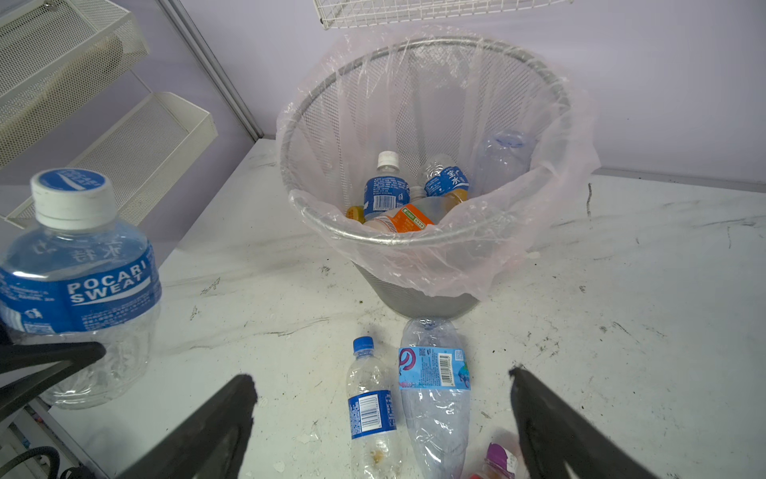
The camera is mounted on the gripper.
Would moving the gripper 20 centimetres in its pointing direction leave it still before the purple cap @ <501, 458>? Nope
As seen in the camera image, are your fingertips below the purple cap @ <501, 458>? Nope
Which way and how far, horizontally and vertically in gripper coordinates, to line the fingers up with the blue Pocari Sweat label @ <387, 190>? Right 1.5 centimetres, down 2.6 centimetres
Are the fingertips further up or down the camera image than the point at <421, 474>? Up
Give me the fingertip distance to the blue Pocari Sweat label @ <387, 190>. 27.7 centimetres
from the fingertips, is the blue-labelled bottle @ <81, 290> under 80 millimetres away Nope
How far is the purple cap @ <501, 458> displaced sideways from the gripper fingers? Right 14.2 centimetres
